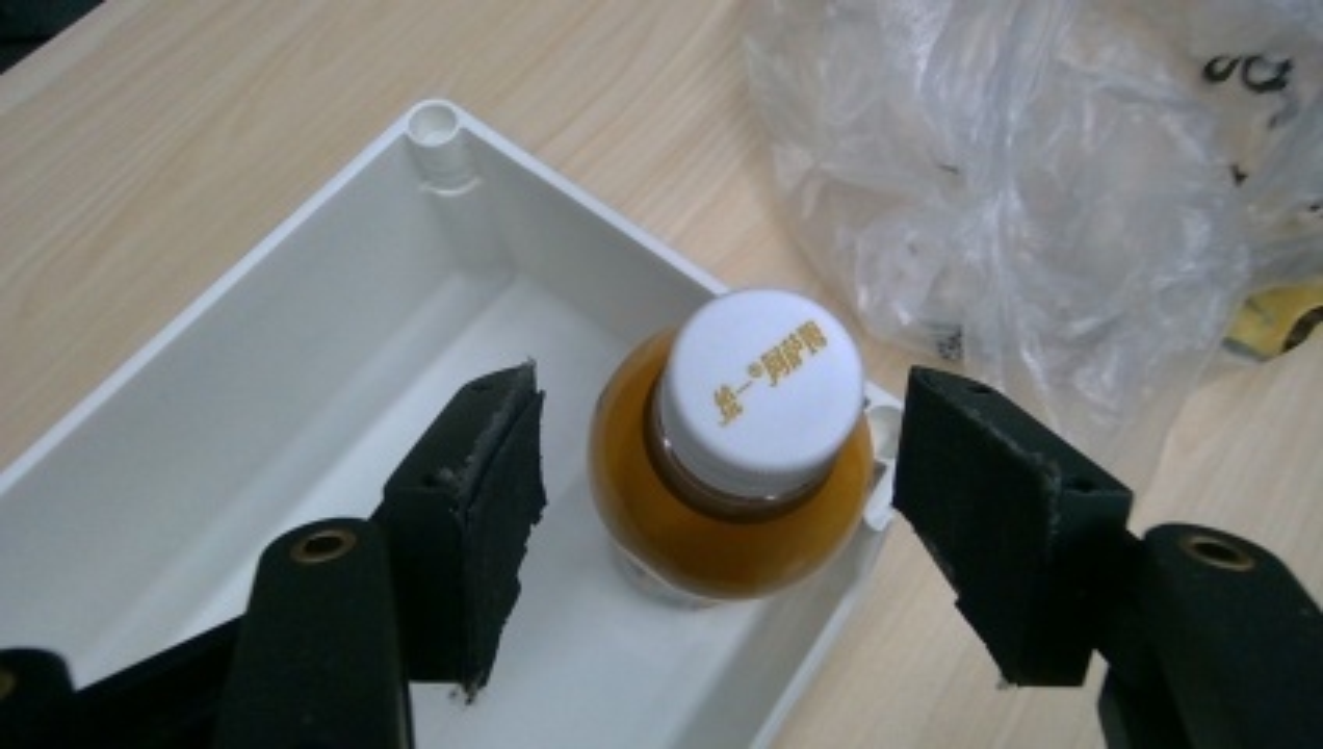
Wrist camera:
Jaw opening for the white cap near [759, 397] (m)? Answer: I'd say 0.028 m.
